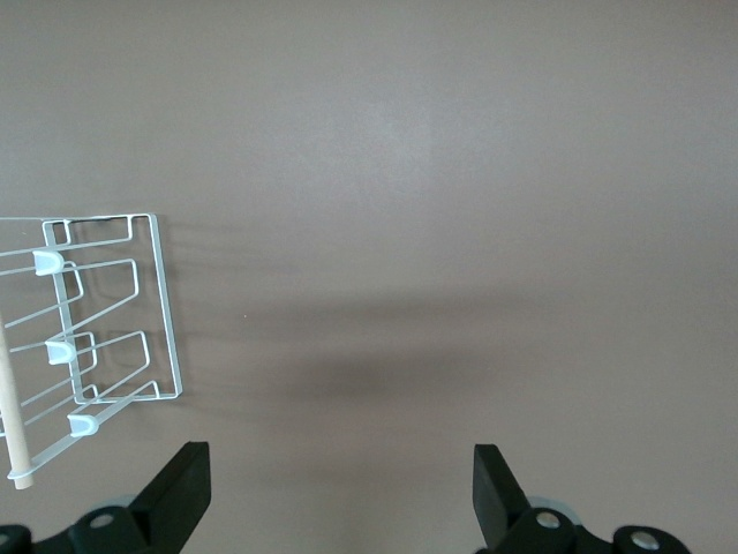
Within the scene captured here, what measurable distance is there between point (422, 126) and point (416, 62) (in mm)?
67

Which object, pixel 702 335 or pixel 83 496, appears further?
pixel 83 496

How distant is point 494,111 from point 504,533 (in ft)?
1.517

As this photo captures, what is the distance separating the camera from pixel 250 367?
0.548m

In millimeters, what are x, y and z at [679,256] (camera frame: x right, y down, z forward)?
(351, -29, 506)

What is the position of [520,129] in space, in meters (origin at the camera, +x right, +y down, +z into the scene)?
(0.163, -0.167, 0.490)

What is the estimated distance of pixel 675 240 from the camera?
503mm

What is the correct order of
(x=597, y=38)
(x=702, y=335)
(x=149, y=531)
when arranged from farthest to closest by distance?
(x=702, y=335) > (x=597, y=38) > (x=149, y=531)

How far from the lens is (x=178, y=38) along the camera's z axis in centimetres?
48.7

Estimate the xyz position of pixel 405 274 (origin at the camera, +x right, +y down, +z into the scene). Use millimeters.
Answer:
(38, -9, 522)

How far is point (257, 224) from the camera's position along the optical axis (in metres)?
0.518

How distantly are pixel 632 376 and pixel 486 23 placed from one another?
437 mm

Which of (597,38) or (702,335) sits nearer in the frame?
(597,38)

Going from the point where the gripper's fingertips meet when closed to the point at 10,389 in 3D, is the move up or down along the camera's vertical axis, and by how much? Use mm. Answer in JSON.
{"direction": "down", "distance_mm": 31}

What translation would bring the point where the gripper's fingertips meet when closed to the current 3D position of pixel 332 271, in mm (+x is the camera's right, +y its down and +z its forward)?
(-36, -74, 360)

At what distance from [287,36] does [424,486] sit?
0.557 metres

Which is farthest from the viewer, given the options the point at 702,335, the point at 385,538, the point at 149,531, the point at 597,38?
the point at 385,538

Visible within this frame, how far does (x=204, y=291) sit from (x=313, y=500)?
0.301m

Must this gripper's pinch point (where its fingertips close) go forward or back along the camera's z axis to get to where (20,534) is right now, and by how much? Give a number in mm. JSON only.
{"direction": "back", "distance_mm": 67}

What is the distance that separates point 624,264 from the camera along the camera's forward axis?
51.0cm

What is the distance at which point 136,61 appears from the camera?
0.493 m

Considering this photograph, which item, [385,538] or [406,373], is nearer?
[406,373]

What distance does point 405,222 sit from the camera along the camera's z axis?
0.511 metres

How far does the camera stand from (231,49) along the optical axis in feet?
1.598

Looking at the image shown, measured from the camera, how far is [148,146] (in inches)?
20.00

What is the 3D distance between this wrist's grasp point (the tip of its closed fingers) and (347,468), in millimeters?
438

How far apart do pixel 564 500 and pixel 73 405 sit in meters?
0.636
